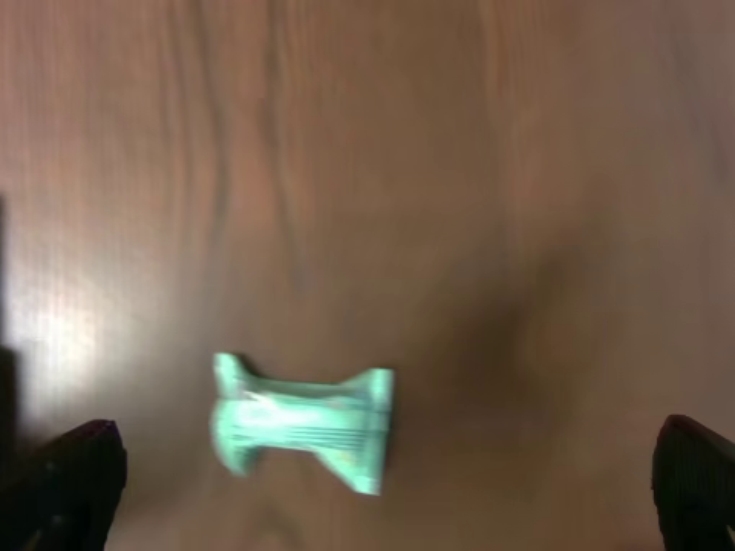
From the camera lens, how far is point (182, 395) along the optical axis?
34.9 cm

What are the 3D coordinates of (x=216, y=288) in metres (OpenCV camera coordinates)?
(-0.111, 0.010, 0.363)

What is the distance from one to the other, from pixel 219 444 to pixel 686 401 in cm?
41.3

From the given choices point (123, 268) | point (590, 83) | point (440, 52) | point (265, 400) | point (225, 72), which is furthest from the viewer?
point (590, 83)

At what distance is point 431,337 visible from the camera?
0.40 metres

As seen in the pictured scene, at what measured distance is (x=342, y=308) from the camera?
38.5 cm

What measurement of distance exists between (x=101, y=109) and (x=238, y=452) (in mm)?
262

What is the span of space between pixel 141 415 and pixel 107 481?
279 mm

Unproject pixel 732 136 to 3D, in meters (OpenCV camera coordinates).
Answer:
(0.371, -0.141, 0.508)

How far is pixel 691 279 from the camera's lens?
47.5 cm

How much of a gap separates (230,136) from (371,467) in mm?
265

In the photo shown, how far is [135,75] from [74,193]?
9.9 centimetres

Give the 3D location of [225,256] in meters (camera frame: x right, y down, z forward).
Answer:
(-0.105, -0.014, 0.367)

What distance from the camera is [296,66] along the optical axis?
0.40 metres

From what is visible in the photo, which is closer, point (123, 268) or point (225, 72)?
point (123, 268)

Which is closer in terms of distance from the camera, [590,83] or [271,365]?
[271,365]

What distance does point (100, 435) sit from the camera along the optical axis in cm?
8.7

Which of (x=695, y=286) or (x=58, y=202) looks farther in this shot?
(x=695, y=286)

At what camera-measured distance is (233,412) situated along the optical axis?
0.32 meters

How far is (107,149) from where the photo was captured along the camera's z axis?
354 mm

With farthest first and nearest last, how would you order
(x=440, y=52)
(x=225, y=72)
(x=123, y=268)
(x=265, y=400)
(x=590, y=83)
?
1. (x=590, y=83)
2. (x=440, y=52)
3. (x=225, y=72)
4. (x=123, y=268)
5. (x=265, y=400)

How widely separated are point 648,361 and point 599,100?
9.73 inches

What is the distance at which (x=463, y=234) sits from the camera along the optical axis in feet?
1.37
